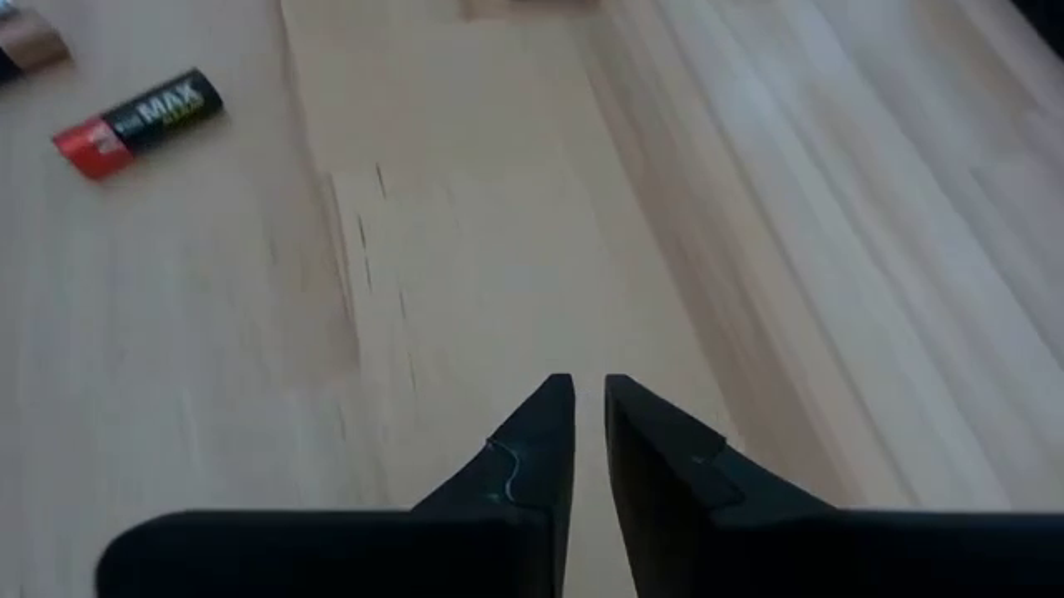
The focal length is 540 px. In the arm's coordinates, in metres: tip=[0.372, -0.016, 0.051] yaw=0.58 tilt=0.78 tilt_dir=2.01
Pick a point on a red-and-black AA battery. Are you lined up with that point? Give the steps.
Red-and-black AA battery: pixel (102, 143)
Spot straight below the gripper: (543, 443)
Error right in the image ≈ -0.143 m
Error up in the image ≈ 0.085 m
Image right, in the arm's axes = (cos(yaw), sin(yaw)) = (cos(0.58), sin(0.58)) = (0.836, 0.548)
Image up, in the arm's axes = (-sin(yaw), cos(yaw)) = (-0.548, 0.836)
Move = error right × image right + error up × image up = -0.143 × (0.836, 0.548) + 0.085 × (-0.548, 0.836) = (-0.166, -0.007) m
New position = tip + move = (0.372, -0.016) + (-0.166, -0.007) = (0.206, -0.023) m
Length of the move = √((-0.166)² + (-0.007)²) = 0.166 m
Lined up (within 0.02 m)? 0.166 ≥ 0.02, so no
